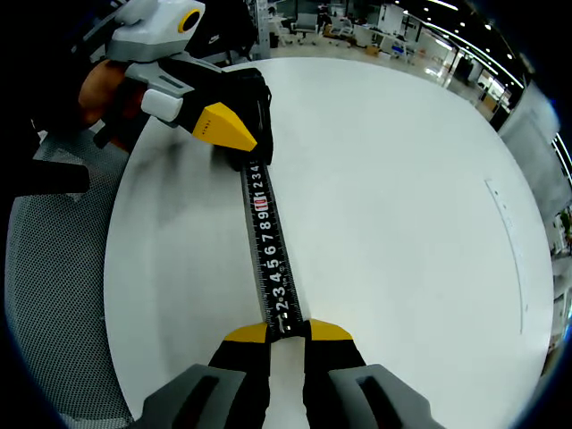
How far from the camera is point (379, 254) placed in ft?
0.482

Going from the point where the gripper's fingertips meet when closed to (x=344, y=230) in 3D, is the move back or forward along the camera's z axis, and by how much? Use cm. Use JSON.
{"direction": "forward", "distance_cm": 2.9}

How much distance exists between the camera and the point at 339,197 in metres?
0.167

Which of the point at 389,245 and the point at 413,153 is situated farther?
the point at 413,153

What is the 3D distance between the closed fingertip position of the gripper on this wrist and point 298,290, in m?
0.019

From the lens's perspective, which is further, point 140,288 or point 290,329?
point 140,288

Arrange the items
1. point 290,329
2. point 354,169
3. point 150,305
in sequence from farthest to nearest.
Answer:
point 354,169
point 150,305
point 290,329

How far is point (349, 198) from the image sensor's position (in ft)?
0.546

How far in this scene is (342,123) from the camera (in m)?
0.211

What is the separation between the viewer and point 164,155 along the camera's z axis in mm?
195

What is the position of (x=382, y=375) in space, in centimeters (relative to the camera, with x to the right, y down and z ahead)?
(3.3, 5.2, 4.6)

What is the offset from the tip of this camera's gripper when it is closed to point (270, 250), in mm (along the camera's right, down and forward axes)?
(-16, -47, 1)

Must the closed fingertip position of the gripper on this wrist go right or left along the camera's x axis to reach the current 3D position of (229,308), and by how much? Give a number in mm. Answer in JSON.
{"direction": "left", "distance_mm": 49}

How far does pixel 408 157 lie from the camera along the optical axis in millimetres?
193

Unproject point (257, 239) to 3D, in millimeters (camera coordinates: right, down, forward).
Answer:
(-21, 8, 130)

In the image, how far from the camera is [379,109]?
234mm

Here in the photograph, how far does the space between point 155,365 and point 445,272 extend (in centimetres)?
29.0

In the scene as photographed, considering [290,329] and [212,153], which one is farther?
[212,153]

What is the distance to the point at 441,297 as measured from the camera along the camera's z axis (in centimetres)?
12.9

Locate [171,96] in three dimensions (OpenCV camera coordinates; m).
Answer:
(-0.085, -0.095, 0.093)

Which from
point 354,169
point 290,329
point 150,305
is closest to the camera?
point 290,329

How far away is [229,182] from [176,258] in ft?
0.285

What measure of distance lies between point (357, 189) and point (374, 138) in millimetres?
92

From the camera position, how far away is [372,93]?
257mm

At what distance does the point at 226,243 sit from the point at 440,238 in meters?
0.210

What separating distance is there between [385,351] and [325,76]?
16.98 inches
